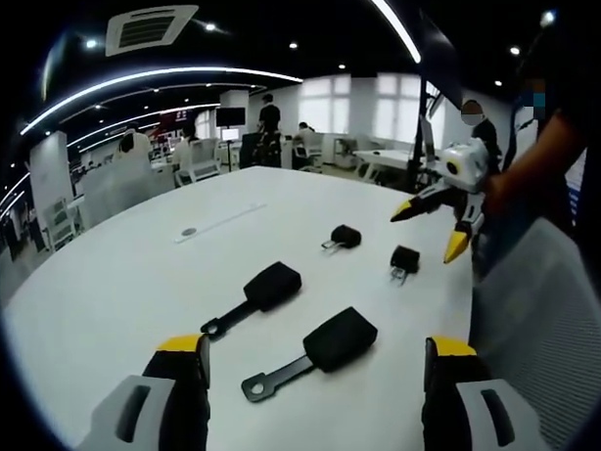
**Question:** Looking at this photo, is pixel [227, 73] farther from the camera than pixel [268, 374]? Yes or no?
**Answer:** yes

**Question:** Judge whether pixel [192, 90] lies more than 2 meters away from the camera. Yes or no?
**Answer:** yes

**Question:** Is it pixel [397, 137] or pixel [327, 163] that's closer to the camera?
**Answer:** Pixel [397, 137], I think.

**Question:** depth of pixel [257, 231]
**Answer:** The depth is 0.47 meters.

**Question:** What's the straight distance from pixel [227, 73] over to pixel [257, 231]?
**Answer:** That's roughly 5.88 meters.

